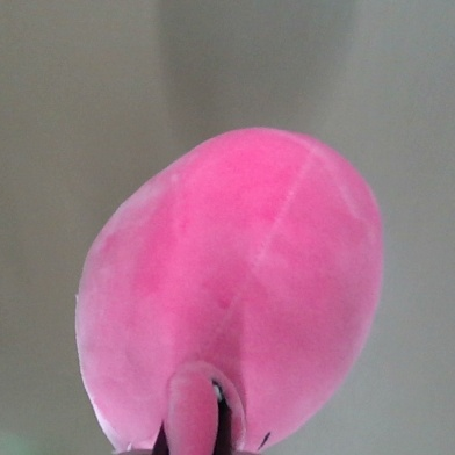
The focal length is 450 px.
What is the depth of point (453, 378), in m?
0.511
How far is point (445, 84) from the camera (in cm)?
38.5
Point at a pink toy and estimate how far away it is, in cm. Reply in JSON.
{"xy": [235, 273], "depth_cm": 16.3}
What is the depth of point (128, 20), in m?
0.411
